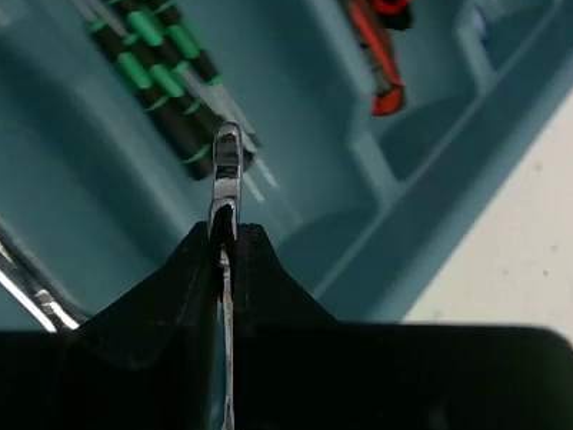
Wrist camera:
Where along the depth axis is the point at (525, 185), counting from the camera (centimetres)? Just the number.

52.9

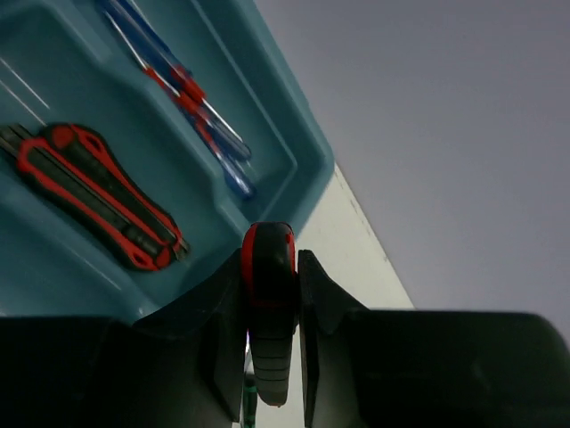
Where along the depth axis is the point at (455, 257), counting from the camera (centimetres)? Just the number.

61.9

